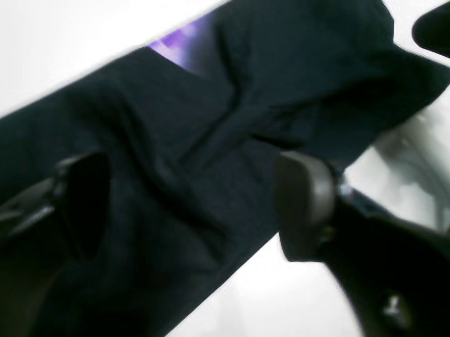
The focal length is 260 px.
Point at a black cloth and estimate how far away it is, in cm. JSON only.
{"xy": [309, 83], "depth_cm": 21.3}
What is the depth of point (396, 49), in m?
0.240
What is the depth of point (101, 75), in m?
0.182
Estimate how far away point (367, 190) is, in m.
0.208
